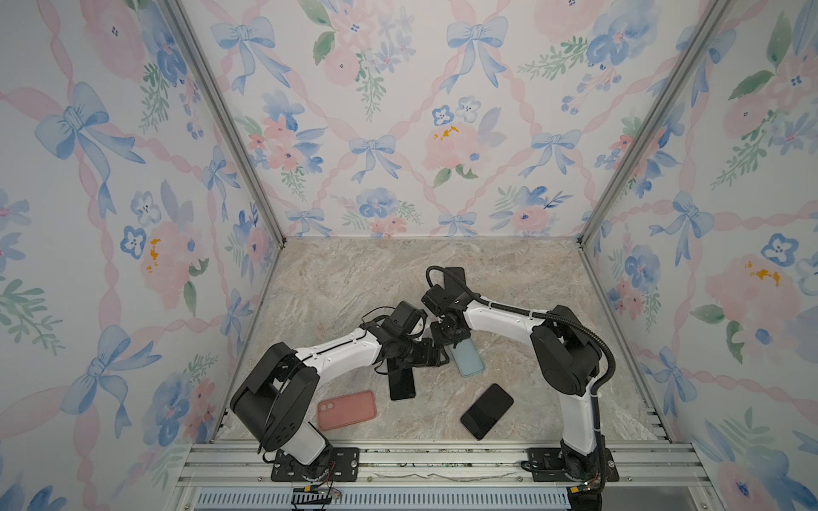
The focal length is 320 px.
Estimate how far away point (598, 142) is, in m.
0.965
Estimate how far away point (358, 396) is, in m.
0.863
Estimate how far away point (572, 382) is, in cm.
51.5
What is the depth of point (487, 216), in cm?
120.1
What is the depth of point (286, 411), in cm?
44.1
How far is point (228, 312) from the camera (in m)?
0.934
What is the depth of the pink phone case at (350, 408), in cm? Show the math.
Edges: (325, 415), (375, 402)
Real span ≈ 13.4 cm
Span in pixels = √((375 - 325)² + (415 - 402)²) = 52 px
Distance from the camera = focal length × real span / span in pixels = 320 × 13.4 / 52 = 82.5 cm
